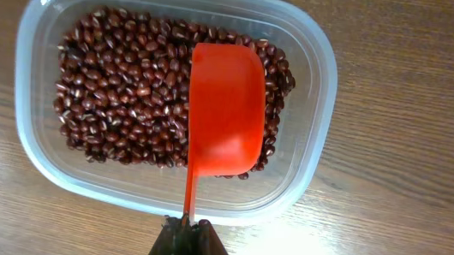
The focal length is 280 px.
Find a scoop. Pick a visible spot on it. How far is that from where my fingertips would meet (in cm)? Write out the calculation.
Where the fingertips would meet: at (192, 233), depth ~ 9.5 cm
Scoop: at (226, 83), depth ~ 11.2 cm
Ahead = object depth - fingertip depth = 11.2 - 9.5 = 1.7 cm
Right of the fingertips ~ 1.4 cm
Down from the fingertips ~ -5.4 cm
Straight-line distance = sqrt(ahead**2 + right**2 + down**2) = sqrt(1.7**2 + 1.4**2 + (-5.4)**2) = 5.8 cm
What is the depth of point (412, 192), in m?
0.21
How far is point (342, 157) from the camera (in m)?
0.21
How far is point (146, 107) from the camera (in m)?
0.17
